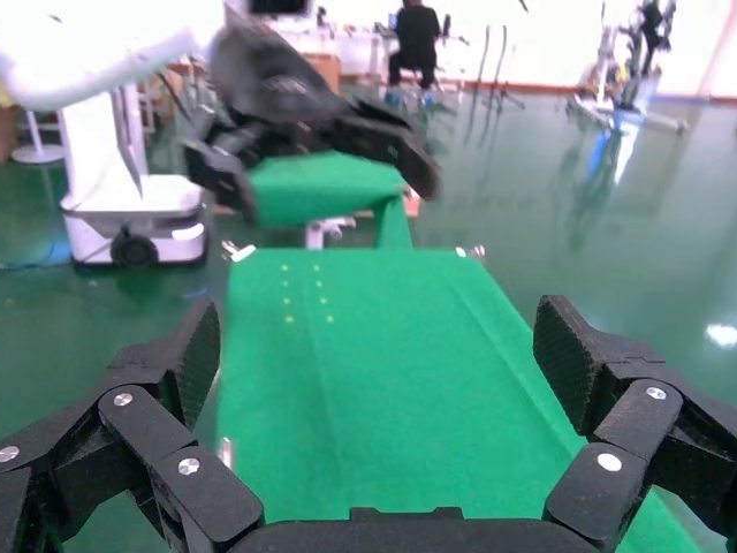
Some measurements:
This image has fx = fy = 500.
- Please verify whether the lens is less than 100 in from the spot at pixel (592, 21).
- no
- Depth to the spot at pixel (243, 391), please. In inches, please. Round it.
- 29 in
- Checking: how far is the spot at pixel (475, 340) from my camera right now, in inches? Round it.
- 34 in
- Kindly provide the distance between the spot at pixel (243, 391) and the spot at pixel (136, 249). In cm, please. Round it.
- 137 cm
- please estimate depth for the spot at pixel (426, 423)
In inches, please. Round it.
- 28 in
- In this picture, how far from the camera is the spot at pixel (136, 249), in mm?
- 1878 mm
